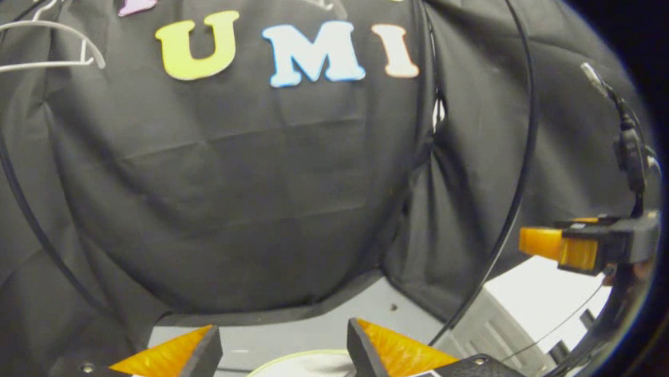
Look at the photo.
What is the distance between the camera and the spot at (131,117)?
0.659 m
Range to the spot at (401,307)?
1.187 m
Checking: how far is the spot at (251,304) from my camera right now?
1.108 m
